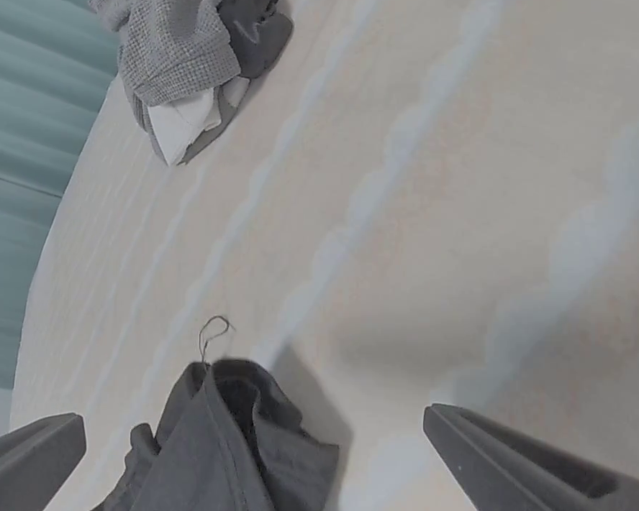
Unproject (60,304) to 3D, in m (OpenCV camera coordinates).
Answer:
(-0.478, 0.100, 0.592)

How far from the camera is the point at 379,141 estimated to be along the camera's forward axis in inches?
6.05

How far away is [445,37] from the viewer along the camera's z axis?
0.139 meters

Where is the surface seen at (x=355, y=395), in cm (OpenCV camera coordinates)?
(1.4, 5.0, 13.3)

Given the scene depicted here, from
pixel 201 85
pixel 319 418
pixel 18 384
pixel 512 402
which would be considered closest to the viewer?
pixel 512 402

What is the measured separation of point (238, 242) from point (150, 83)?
0.417 ft

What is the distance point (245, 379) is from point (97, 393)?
278mm

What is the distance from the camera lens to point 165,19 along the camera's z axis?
7.57 inches

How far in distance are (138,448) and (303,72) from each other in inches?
9.86

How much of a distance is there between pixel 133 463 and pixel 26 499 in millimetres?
180

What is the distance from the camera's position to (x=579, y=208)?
96 mm

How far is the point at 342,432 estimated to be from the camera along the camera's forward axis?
132mm

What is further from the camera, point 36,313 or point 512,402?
point 36,313

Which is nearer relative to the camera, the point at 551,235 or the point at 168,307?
the point at 551,235

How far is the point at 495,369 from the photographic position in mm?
103

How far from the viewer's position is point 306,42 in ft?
0.696

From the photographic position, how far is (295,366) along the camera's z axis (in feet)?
0.516

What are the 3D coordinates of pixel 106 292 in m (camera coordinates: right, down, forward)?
(-0.237, 0.045, 0.377)

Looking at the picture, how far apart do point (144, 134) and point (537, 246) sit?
18.57 inches

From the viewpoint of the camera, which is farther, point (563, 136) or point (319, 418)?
point (319, 418)

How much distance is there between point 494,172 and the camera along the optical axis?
4.58 inches

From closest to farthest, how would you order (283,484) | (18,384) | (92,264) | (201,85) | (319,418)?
(283,484)
(319,418)
(201,85)
(92,264)
(18,384)

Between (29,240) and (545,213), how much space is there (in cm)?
194.7
